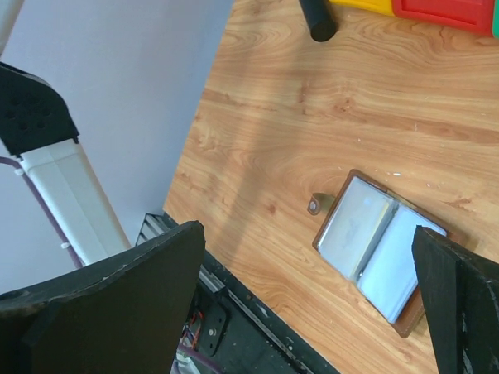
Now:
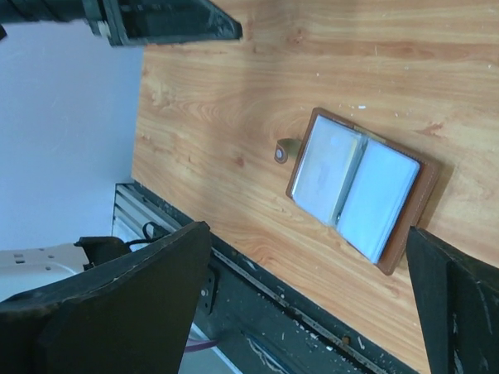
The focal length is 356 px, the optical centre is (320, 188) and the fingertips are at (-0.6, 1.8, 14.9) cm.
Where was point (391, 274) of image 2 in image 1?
[406, 337]
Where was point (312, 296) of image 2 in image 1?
[322, 351]
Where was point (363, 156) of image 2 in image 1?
[393, 219]
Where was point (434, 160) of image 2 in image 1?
[460, 231]
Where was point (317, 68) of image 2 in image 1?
[359, 134]
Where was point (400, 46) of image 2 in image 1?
[439, 126]
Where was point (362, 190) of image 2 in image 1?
[387, 250]
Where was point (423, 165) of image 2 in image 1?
[449, 234]
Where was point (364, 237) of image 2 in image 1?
[384, 296]
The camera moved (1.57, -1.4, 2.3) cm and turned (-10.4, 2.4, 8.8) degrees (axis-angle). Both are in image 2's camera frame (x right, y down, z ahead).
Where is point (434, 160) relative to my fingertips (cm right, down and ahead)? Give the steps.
In image 1: (460, 231)
Lens distortion: small
Corrected for the turn = (460, 231) rotated by (10.4, -2.4, -8.8) degrees = (443, 146)
Disparity in y = 146 - 160 = -14 px
Pixels from centre = 146 - 188 = -42 px
Depth = (focal length * move down - pixels from centre * move ahead) / disparity = (356 * (-1.4) - (-42) * 2.3) / (-14) = (-498.4 - (-96.6)) / (-14) = -401.8 / (-14) = 28.7 cm
Right of the camera = (x - centre x) * depth / focal length = (434 - 320) * 28.7 / 356 = 9.2 cm
Down from the camera = (y - centre y) * depth / focal length = (160 - 188) * 28.7 / 356 = -2.3 cm
From the fingertips = (right, down, depth) - fingertips = (9.2, -2.3, 28.7) - (-0.6, 1.8, 14.9) = (9.8, -4.1, 13.8) cm
Between the fingers? no
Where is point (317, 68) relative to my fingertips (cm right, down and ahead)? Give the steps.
In image 1: (359, 134)
Lens distortion: small
Corrected for the turn = (359, 134) rotated by (10.4, -2.4, -8.8) degrees = (331, 61)
Disparity in x = 331 - 317 = 14 px
Pixels from centre = 331 - 320 = 11 px
Depth = (focal length * move right - pixels from centre * move ahead) / disparity = (356 * 1.57 - 11 * 2.3) / 14 = (558.92 - 25.3) / 14 = 533.62 / 14 = 38.1 cm
Right of the camera = (x - centre x) * depth / focal length = (317 - 320) * 38.1 / 356 = -0.3 cm
Down from the camera = (y - centre y) * depth / focal length = (68 - 188) * 38.1 / 356 = -12.8 cm
From the fingertips = (right, down, depth) - fingertips = (-0.3, -12.8, 38.1) - (-0.6, 1.8, 14.9) = (0.3, -14.6, 23.2) cm
Between the fingers? no
